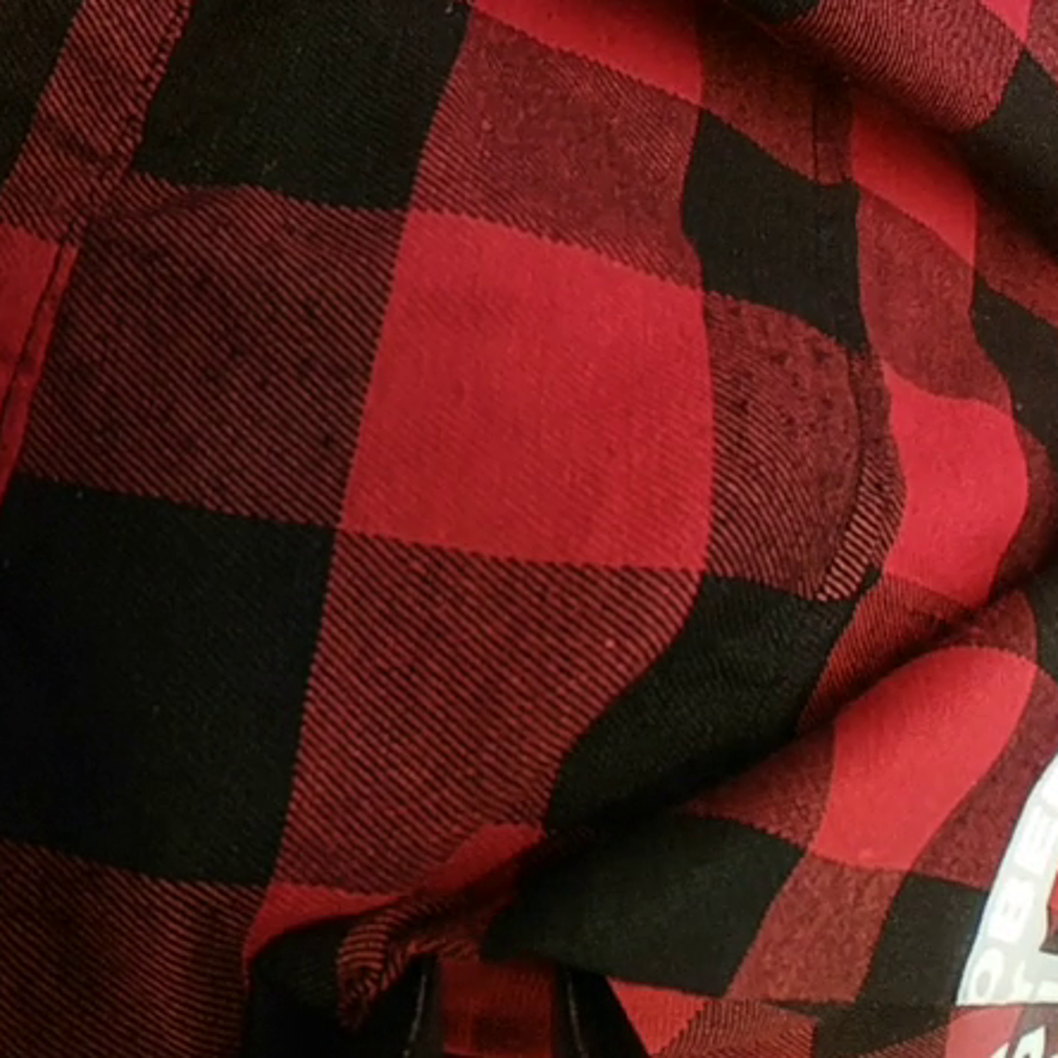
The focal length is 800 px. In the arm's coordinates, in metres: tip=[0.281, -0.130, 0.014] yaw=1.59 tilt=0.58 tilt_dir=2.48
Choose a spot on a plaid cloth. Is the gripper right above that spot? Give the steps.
Plaid cloth: pixel (470, 554)
Where the gripper would land: (497, 986)
Gap right in the image ≈ -0.004 m
Gap up in the image ≈ 0.055 m
Image right, in the arm's axes = (cos(yaw), sin(yaw)) = (cos(1.59), sin(1.59)) = (-0.019, 1.000)
Image up, in the arm's axes = (-sin(yaw), cos(yaw)) = (-1.000, -0.019)
Move = gap right × image right + gap up × image up = -0.004 × (-0.019, 1.000) + 0.055 × (-1.000, -0.019) = (-0.055, -0.005) m
New position = tip + move = (0.281, -0.130) + (-0.055, -0.005) = (0.226, -0.135) m
Distance to move = √((-0.055)² + (-0.005)²) = 0.055 m
Lined up (within 0.02 m)? 0.055 ≥ 0.02, so no
